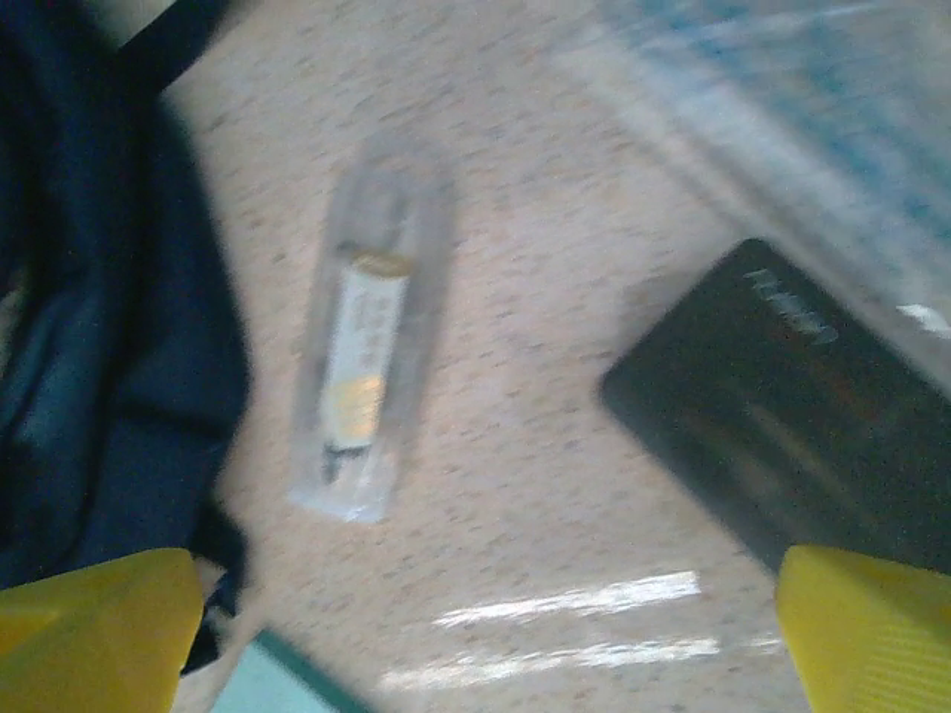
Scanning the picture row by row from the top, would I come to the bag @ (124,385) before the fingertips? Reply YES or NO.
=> YES
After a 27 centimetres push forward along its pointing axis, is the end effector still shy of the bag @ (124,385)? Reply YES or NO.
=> NO
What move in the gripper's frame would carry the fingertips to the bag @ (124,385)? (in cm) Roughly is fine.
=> 14 to the left, 4 down, 13 forward
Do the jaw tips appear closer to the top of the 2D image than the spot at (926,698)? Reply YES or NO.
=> YES
